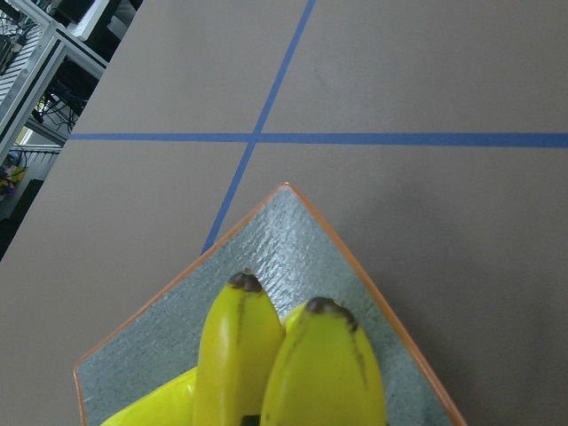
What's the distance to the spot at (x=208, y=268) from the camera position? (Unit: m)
The camera is 0.273 m from the spot at (x=208, y=268).
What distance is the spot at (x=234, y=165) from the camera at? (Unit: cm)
The depth is 39.1 cm.
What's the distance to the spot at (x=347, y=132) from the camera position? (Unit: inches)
Its depth is about 13.0 in.
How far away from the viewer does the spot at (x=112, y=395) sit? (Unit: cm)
Estimated at 27.2 cm.
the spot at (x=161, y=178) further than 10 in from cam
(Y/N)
Y
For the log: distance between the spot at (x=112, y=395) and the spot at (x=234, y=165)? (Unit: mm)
Straight line: 215 mm.
